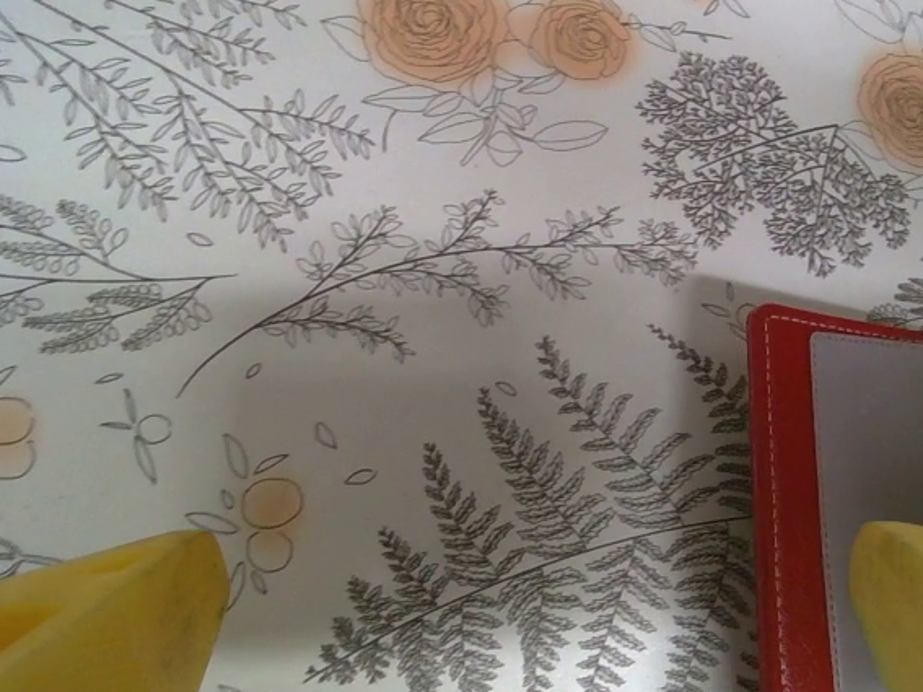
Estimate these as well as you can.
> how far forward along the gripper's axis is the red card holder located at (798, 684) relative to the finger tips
The gripper's remaining advance to be level with the red card holder located at (798, 684) is 17mm.
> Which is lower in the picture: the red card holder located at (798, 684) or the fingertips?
In the picture, the red card holder located at (798, 684) appears lower than the fingertips.
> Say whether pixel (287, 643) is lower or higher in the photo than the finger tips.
In the photo, pixel (287, 643) appears lower than the finger tips.
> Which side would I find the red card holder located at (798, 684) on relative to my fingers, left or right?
Aligning the TCP with the red card holder located at (798, 684) requires a shift to the right.
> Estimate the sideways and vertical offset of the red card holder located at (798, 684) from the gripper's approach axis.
To line the gripper up with the red card holder located at (798, 684) in its own frame, it should move 55mm to the right and 54mm down.
